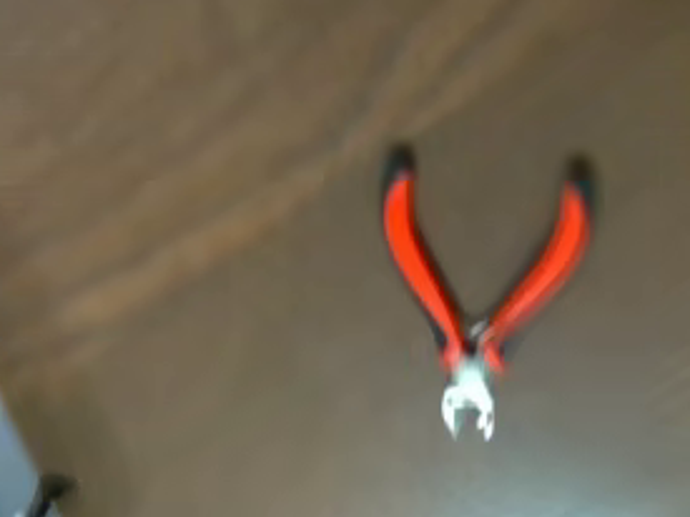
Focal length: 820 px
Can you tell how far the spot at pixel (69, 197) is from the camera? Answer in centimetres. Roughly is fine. 37 centimetres
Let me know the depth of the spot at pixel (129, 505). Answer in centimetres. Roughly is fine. 36 centimetres
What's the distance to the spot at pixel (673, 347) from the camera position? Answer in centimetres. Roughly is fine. 29 centimetres
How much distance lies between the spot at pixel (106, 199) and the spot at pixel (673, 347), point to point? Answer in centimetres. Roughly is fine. 24 centimetres
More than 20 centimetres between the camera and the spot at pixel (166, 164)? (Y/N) Y
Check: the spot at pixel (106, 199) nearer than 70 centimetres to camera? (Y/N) Y
